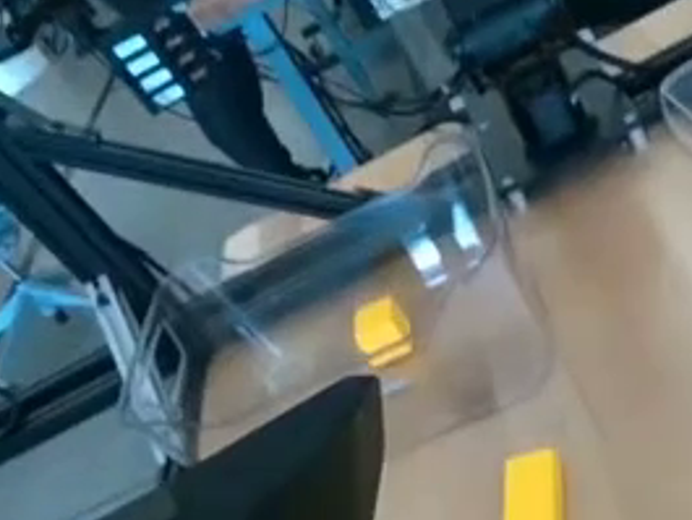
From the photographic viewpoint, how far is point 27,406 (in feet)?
2.66

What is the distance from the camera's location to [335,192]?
2.272ft

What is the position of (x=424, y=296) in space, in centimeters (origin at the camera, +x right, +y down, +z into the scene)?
(6.0, 2.7, 63.7)

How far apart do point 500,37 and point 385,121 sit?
1.82 meters

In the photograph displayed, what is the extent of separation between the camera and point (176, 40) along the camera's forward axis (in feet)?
6.33

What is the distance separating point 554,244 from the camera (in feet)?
1.97

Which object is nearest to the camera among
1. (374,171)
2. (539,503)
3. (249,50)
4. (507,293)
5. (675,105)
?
(539,503)

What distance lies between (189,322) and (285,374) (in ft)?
0.31

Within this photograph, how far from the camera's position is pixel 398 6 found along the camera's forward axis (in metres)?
2.72

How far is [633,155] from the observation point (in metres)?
0.63

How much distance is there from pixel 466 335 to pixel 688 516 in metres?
0.22

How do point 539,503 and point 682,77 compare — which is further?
point 682,77

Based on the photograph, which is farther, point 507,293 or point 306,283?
point 306,283

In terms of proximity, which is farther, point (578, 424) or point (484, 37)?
point (484, 37)

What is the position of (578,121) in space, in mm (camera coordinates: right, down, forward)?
(184, -111, 654)

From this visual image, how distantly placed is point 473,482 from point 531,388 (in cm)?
6.8

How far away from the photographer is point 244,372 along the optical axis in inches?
27.23

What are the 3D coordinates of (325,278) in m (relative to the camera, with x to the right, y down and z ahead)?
(-0.014, 0.015, 0.714)

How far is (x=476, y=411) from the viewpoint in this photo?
511 millimetres

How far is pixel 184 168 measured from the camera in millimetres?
659

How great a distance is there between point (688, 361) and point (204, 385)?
1.296ft

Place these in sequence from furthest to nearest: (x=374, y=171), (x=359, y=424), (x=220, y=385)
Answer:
(x=374, y=171)
(x=220, y=385)
(x=359, y=424)

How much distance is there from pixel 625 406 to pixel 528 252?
182 mm
